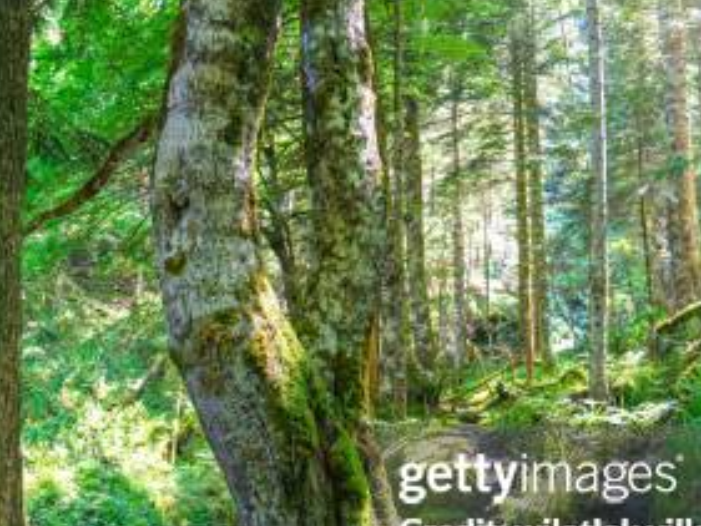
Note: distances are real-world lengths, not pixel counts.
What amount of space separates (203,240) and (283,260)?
9.59ft

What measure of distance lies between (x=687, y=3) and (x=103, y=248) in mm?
9973

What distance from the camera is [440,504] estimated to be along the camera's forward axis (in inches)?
227

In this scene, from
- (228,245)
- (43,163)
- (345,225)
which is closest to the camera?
(228,245)

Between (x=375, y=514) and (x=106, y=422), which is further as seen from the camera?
(x=106, y=422)

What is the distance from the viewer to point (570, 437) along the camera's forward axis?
7.03 meters

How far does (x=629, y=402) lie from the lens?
10.0 meters

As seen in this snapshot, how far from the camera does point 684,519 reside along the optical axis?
20.7 ft

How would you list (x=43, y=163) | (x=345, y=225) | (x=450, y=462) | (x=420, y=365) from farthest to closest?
(x=420, y=365), (x=43, y=163), (x=450, y=462), (x=345, y=225)

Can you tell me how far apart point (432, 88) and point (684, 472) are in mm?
8219

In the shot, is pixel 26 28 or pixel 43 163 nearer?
pixel 26 28

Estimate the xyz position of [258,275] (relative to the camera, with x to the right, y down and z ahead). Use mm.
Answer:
(-365, 51, 3486)

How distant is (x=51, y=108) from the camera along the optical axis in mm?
6969

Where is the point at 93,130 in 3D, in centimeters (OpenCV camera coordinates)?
(-227, -116, 776)

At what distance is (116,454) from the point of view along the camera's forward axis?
14448 mm

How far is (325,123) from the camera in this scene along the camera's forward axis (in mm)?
4407

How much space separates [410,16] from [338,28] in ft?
16.9

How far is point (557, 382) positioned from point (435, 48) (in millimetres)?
6626

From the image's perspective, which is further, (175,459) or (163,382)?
(175,459)

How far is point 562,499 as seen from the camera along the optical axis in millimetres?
6732

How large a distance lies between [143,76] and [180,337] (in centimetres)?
444

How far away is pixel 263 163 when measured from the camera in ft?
30.3

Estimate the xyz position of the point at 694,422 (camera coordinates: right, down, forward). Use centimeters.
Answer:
(257, 122, 711)
